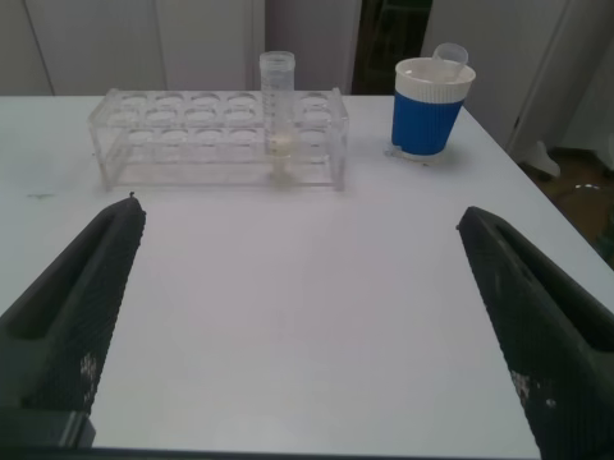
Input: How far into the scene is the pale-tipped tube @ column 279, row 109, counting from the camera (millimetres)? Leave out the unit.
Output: 378
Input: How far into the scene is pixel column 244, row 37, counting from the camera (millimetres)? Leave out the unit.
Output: 1022
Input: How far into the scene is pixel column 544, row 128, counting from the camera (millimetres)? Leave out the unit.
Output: 1763
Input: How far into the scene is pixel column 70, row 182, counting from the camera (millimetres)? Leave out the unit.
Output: 405
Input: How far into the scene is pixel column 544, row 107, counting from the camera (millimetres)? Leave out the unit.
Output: 1649
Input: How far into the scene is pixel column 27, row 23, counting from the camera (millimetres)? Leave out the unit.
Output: 1202
